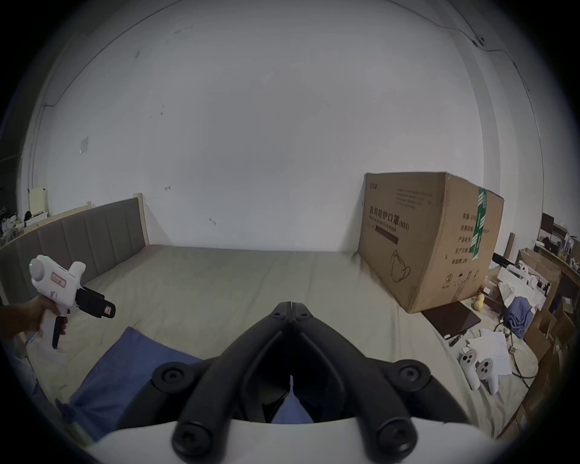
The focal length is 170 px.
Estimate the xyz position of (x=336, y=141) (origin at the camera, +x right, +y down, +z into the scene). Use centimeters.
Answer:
(26.8, -51.8, 87.1)

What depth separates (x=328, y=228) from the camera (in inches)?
40.10

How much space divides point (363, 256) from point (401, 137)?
0.80 m

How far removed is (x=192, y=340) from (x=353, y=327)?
0.47 metres

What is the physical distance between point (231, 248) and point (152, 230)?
66.1 cm

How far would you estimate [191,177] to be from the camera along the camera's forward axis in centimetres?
91.9

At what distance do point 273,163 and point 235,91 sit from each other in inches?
21.22

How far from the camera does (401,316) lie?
47.0 centimetres

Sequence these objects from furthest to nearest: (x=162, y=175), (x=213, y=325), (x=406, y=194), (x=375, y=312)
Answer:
(x=162, y=175) → (x=406, y=194) → (x=375, y=312) → (x=213, y=325)

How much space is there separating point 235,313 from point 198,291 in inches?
7.93

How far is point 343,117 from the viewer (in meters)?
0.82

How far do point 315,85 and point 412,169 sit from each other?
810mm

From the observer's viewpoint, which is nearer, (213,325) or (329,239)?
(213,325)

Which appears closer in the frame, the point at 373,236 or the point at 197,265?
the point at 197,265

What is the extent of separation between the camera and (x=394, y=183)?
0.64 meters

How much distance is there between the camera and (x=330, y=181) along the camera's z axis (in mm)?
940

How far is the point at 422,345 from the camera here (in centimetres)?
33.0

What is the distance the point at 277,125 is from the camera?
2.770 feet

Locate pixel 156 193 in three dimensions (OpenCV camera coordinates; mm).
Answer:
(-913, -267, 936)

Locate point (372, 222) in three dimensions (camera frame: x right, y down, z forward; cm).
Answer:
(45.0, -5.5, 86.4)

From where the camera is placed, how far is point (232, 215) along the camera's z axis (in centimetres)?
99.0

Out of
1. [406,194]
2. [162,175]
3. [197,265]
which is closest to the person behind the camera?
[406,194]

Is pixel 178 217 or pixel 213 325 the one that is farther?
pixel 178 217
